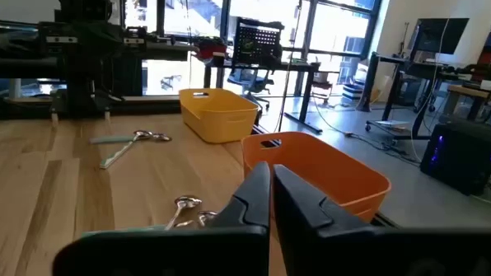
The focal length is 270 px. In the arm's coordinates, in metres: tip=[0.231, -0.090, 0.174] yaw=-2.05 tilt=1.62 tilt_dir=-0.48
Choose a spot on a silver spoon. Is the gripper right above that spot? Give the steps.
Silver spoon: at (189, 202)
Spot straight below the gripper: below the image
Gap right in the image ≈ -0.078 m
Gap up in the image ≈ 0.232 m
Image right, in the arm's axes = (cos(yaw), sin(yaw)) = (cos(-2.05), sin(-2.05)) = (-0.461, -0.887)
Image up, in the arm's axes = (-sin(yaw), cos(yaw)) = (0.887, -0.461)
Move = gap right · image right + gap up · image up = -0.078 · (-0.461, -0.887) + 0.232 · (0.887, -0.461) = (0.242, -0.038) m
New position = tip + move = (0.231, -0.090) + (0.242, -0.038) = (0.473, -0.128) m
Distance to move = √(0.242² + (-0.038)²) = 0.245 m
Lined up (within 0.02 m)? 0.245 ≥ 0.02, so no
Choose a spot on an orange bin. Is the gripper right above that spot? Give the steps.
Orange bin: at (353, 184)
Spot straight below the gripper: below the image
Gap right in the image ≈ 0.162 m
Gap up in the image ≈ 0.258 m
Image right, in the arm's axes = (cos(yaw), sin(yaw)) = (cos(-2.05), sin(-2.05)) = (-0.461, -0.887)
Image up, in the arm's axes = (-sin(yaw), cos(yaw)) = (0.887, -0.461)
Move = gap right · image right + gap up · image up = 0.162 · (-0.461, -0.887) + 0.258 · (0.887, -0.461) = (0.154, -0.263) m
New position = tip + move = (0.231, -0.090) + (0.154, -0.263) = (0.385, -0.353) m
Distance to move = √(0.154² + (-0.263)²) = 0.305 m
Lined up (within 0.02 m)? 0.305 ≥ 0.02, so no
